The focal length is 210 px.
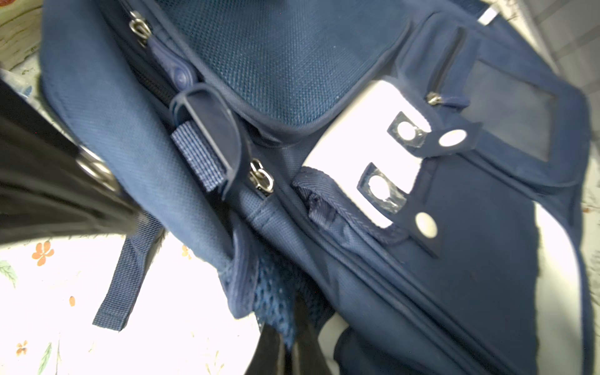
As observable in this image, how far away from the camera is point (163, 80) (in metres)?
0.09

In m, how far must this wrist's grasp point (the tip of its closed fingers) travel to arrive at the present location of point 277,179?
0.05

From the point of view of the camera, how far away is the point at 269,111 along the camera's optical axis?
0.10 meters

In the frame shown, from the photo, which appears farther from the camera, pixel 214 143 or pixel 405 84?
pixel 405 84

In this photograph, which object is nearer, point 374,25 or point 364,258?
point 364,258

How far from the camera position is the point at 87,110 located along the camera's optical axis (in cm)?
7.4

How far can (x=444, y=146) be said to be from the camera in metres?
0.13

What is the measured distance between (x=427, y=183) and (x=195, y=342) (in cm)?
21.6

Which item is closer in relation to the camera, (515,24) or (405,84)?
(405,84)

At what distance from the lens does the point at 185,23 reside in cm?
9.3

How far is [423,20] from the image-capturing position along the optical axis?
0.628ft

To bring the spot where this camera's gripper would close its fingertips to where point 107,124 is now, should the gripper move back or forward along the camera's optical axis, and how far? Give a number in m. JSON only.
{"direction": "back", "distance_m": 0.021}

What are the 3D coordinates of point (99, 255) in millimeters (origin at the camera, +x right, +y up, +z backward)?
(-170, -61, -188)

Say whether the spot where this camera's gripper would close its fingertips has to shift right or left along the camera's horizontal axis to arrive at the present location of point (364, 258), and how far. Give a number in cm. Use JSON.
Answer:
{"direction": "right", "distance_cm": 3.6}

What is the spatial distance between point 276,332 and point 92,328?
20.9 centimetres

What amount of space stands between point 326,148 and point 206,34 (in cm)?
7.5

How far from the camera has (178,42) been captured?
0.09m

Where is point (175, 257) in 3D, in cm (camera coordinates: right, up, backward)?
(-10.4, -6.4, -19.3)

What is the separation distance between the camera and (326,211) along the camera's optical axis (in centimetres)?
10.0

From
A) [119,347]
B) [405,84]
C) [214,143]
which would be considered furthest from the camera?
[119,347]

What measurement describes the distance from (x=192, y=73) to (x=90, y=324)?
22.2cm

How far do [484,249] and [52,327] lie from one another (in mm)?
327

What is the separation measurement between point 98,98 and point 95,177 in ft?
0.09

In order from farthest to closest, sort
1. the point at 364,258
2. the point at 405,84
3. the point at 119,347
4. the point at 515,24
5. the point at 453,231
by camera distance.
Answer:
the point at 515,24
the point at 119,347
the point at 405,84
the point at 453,231
the point at 364,258

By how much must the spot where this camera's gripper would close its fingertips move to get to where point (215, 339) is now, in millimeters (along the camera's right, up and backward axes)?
(-63, -78, -90)

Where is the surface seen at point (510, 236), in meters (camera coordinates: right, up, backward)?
(0.138, -0.031, -0.131)

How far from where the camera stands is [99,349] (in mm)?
176
